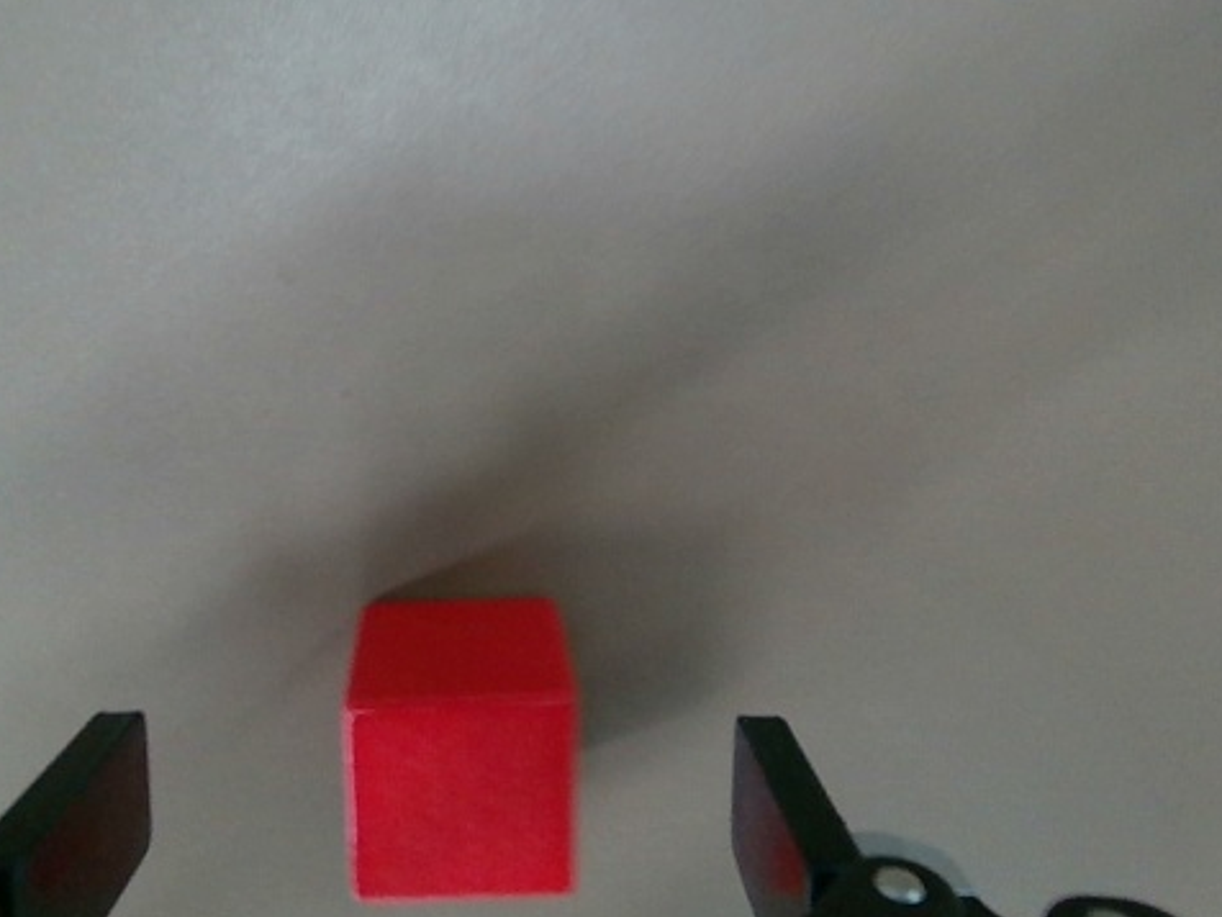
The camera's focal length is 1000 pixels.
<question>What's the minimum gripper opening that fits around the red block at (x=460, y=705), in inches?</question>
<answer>About 1.8 in across.</answer>
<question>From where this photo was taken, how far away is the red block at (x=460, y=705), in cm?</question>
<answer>20.1 cm, roughly.</answer>
